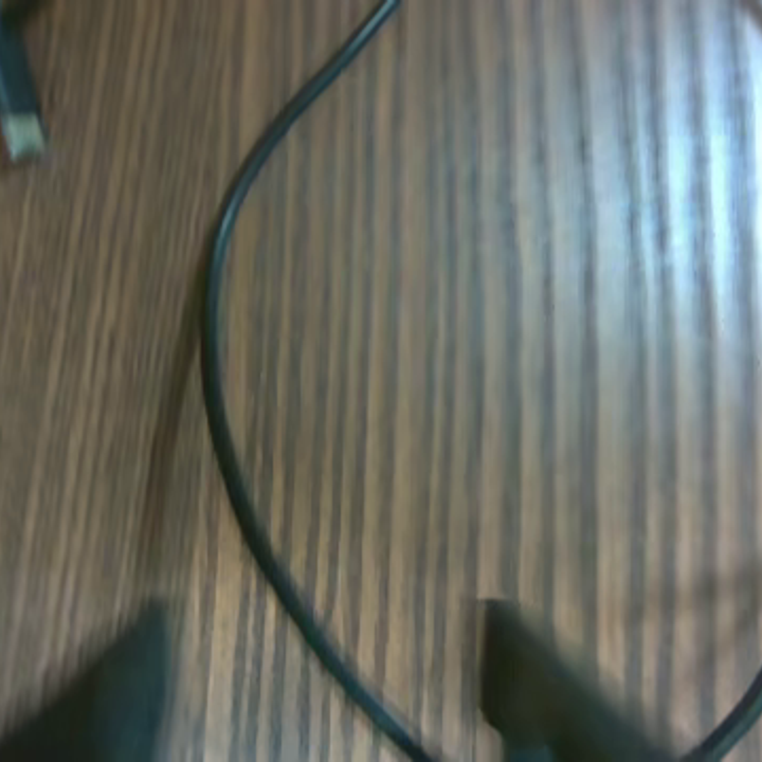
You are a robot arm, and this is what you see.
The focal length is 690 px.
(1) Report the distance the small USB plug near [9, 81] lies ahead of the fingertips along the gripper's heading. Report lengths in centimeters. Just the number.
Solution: 7.9
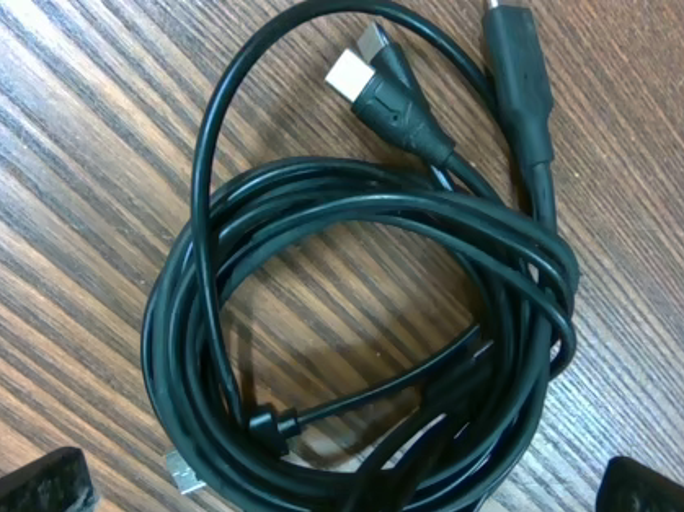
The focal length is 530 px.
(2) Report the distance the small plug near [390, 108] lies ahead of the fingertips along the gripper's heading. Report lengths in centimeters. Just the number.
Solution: 4.9
